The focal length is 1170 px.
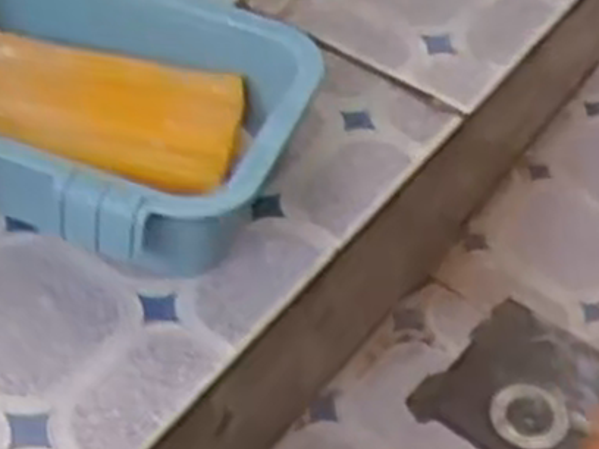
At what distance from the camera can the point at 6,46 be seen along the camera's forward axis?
1.705 feet

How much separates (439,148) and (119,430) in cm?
21.5

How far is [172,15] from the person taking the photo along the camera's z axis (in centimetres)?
52.1

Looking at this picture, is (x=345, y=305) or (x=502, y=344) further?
(x=502, y=344)

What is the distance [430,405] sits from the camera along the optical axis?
0.59m

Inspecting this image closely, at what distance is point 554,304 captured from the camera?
642 millimetres

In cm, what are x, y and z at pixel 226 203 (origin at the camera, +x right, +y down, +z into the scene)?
(-2.7, -0.8, 44.2)

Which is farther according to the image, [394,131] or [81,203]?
[394,131]

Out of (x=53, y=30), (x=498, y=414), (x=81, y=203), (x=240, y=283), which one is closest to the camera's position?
(x=81, y=203)

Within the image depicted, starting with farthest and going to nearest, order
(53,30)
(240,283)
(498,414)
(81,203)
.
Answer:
(498,414)
(53,30)
(240,283)
(81,203)

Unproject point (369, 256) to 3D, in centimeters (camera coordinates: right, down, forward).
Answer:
(3.2, 1.5, 54.9)

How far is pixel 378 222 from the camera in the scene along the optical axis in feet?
1.75

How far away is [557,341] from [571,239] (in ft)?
0.25

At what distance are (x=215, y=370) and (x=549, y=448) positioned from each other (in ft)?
0.72

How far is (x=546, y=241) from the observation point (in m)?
0.67

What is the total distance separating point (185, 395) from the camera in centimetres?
44.1

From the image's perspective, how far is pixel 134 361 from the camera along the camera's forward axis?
17.64 inches

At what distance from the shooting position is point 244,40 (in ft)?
1.70

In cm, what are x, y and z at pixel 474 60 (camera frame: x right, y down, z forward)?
(8.8, -8.2, 60.1)

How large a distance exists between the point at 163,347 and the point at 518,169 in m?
0.32

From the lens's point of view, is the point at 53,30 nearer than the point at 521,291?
Yes

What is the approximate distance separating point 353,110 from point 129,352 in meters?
0.18

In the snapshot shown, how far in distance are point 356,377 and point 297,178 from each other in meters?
0.12
